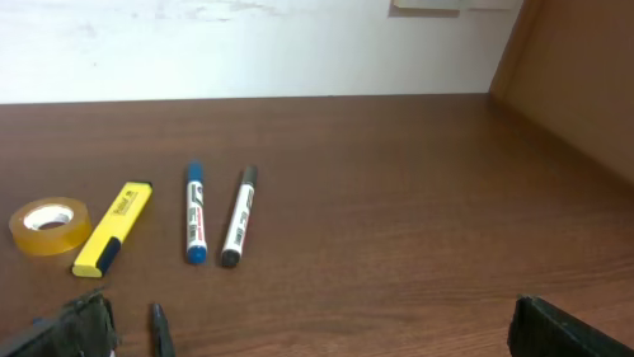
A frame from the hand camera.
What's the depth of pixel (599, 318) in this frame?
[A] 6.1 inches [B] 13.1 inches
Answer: B
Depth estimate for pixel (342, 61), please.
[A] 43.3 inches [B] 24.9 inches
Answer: B
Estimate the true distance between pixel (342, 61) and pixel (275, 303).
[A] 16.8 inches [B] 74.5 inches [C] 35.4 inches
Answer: A
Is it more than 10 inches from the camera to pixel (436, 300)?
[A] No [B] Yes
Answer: B
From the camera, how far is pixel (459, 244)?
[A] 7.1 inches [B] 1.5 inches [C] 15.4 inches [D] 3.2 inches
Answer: C
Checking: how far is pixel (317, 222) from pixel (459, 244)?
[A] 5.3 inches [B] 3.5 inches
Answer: A
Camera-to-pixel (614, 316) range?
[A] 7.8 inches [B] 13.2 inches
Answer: B
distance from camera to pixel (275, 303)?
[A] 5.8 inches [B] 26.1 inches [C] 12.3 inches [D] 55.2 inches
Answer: C
